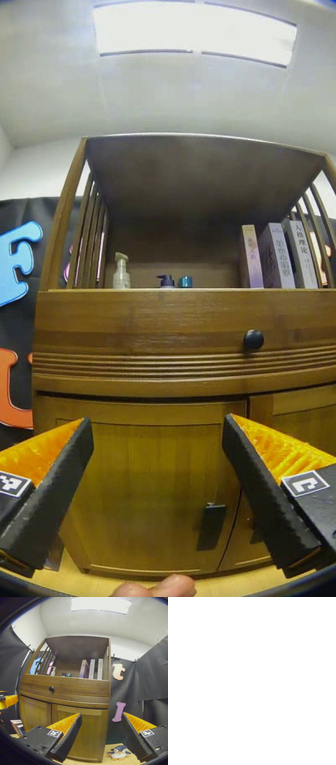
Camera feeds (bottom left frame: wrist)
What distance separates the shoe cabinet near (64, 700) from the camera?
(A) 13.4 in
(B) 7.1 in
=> A
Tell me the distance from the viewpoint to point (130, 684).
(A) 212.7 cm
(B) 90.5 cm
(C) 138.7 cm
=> B
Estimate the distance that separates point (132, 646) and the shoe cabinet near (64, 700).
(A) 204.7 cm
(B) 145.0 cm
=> A
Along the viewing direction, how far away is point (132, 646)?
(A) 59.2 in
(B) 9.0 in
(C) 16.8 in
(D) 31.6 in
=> A
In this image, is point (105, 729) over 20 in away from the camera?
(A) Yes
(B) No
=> B
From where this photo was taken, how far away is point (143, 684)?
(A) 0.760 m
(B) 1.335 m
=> A
